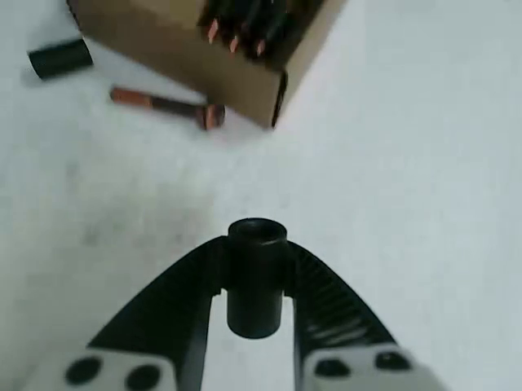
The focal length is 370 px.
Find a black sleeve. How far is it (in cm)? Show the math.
Location: (255, 303)
Edge pixels: (259, 338), (262, 219)
Span in pixels = √((262 - 259)² + (338 - 219)²) = 119 px
True span ≈ 4.4 cm
Depth = focal length · true span / span in pixels = 370 · 4.4 / 119 = 13.7 cm
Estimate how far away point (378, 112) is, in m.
0.262
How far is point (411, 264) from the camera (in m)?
0.224
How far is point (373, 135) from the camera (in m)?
0.255
